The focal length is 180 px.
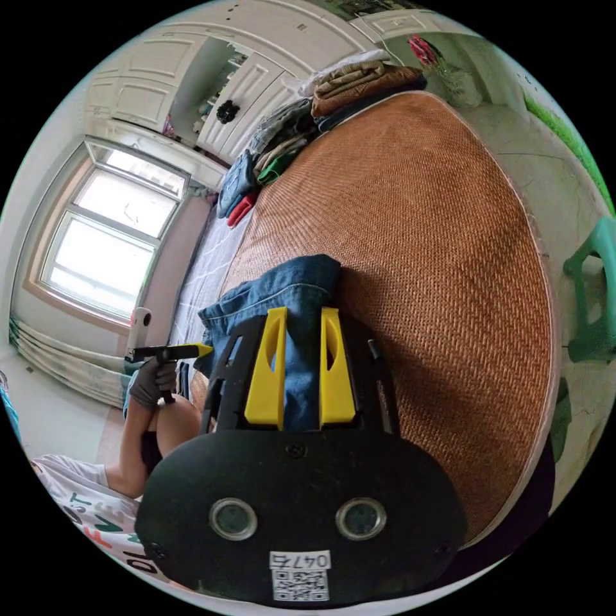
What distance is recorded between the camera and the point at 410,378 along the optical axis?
0.404 ft

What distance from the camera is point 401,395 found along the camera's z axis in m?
0.12

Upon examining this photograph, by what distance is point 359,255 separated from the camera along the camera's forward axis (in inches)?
7.87

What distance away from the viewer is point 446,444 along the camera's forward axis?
0.09m

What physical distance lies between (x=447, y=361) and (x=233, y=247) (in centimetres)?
76.0

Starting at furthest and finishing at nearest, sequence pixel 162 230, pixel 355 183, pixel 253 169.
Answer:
pixel 162 230, pixel 253 169, pixel 355 183

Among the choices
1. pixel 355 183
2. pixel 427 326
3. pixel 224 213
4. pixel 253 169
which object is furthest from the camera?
pixel 224 213

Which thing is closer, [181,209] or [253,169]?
[253,169]

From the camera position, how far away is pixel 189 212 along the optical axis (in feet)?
5.54

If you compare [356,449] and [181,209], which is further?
[181,209]

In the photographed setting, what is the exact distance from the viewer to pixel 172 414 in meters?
0.31

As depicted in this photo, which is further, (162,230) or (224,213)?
(162,230)

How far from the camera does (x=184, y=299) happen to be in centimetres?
134.8

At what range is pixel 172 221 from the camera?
5.144 feet

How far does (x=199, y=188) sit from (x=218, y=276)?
6.416 ft

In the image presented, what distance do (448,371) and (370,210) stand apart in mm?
207

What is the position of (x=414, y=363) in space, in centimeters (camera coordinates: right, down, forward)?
(8.2, 4.0, 12.5)

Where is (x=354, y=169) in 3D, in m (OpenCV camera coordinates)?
(0.083, -0.270, 0.268)

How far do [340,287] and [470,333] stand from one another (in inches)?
5.53

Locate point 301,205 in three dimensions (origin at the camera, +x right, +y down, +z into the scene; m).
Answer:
(-0.021, -0.243, 0.365)

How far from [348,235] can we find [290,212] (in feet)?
0.79

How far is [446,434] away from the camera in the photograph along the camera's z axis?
89 mm

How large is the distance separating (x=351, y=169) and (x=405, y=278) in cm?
27.2
